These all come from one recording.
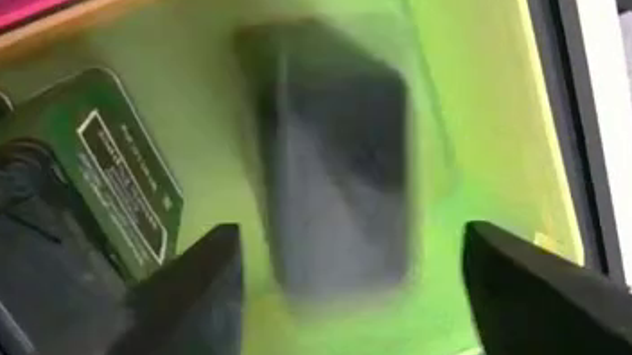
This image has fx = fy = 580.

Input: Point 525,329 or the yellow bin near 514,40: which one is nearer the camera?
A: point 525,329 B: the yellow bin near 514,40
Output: A
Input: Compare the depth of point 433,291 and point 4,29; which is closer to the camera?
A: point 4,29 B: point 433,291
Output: A
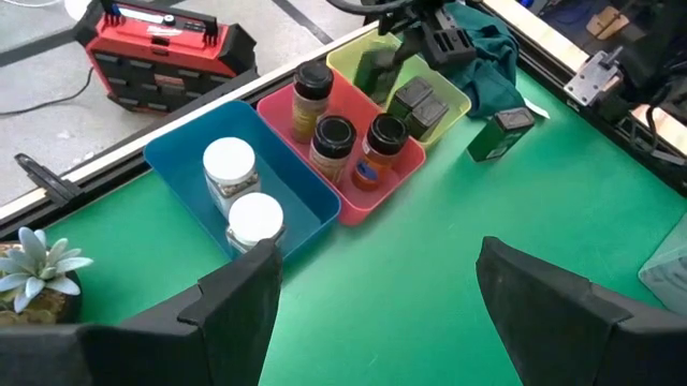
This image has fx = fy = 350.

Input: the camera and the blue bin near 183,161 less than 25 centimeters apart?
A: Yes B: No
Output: B
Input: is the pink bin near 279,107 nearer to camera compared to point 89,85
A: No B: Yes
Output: B
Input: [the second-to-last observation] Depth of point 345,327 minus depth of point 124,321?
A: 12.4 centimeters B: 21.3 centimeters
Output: A
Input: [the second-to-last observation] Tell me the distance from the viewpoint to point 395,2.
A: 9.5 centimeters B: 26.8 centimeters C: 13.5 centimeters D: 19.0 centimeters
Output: D
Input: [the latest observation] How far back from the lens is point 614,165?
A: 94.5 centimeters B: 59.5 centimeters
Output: B
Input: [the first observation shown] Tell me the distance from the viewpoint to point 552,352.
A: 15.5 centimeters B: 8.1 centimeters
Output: B
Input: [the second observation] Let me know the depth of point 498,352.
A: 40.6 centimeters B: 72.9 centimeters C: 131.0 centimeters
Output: A
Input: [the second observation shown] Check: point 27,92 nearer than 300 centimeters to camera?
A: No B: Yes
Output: B
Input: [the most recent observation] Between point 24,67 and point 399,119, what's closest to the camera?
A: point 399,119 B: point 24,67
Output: A
